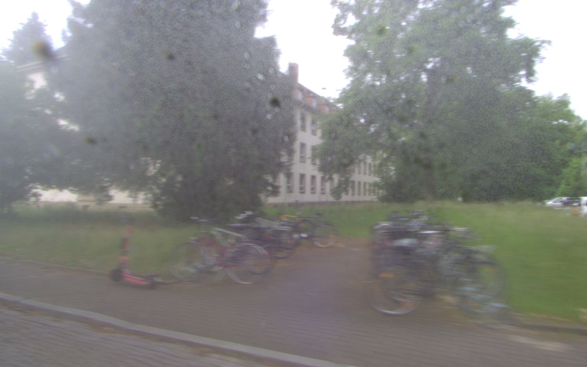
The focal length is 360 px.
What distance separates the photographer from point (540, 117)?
4115 cm

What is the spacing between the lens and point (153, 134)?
11.2 metres

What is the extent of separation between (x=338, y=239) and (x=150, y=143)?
21.9 ft

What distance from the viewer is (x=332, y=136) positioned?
27.7 metres

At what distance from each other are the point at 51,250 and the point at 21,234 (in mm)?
1903

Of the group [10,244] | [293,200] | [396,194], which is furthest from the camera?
[293,200]

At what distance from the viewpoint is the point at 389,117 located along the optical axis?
92.9 ft

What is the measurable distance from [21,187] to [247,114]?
12751 millimetres

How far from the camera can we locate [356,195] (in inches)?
2346

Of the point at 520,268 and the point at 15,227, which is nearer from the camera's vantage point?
the point at 520,268

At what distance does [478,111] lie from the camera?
73.7ft

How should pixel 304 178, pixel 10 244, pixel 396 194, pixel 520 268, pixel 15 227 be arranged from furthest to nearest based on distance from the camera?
pixel 304 178, pixel 396 194, pixel 15 227, pixel 10 244, pixel 520 268

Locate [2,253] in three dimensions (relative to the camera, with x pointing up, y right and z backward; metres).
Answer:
(-1.69, -7.28, -9.59)

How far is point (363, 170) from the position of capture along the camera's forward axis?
2470 inches

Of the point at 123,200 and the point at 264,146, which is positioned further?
the point at 123,200

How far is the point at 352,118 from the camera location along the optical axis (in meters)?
25.1

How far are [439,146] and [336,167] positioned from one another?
7191 mm

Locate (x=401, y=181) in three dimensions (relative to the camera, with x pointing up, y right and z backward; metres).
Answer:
(0.24, 10.51, -34.73)

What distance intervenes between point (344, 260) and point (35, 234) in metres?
8.42

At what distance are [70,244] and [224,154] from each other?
5.18 meters

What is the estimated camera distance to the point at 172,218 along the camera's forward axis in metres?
16.3

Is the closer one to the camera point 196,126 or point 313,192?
point 196,126

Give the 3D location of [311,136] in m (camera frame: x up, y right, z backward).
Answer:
(5.52, 2.25, -44.83)
